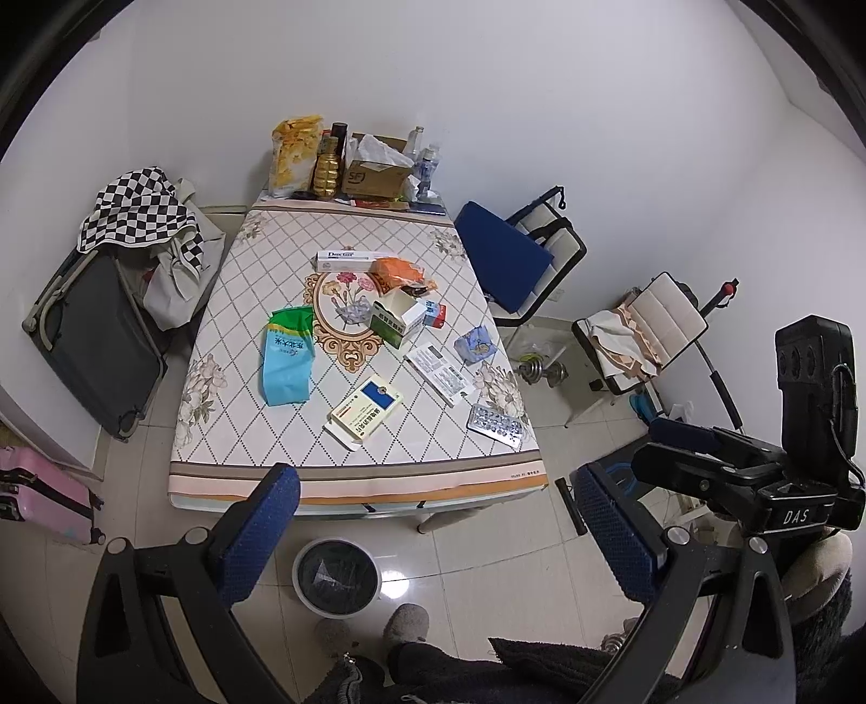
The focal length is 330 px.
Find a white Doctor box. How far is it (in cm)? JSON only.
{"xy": [341, 259], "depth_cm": 77.6}
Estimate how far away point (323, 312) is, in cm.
70.4
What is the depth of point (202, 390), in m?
0.504
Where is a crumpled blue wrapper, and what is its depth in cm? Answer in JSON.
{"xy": [477, 343], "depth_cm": 75.8}
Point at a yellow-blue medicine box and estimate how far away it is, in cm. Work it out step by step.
Position in the image: (368, 408)
Edge pixels: (352, 393), (381, 423)
Apparent size = sqrt((381 - 352)^2 + (423 - 393)^2) = 42 px
Actual size: about 7.6 cm
Distance = focal length * actual size / apparent size = 330 * 7.6 / 42 = 59.7 cm
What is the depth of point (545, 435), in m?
1.671
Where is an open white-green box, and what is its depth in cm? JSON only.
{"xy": [398, 317], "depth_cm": 64.9}
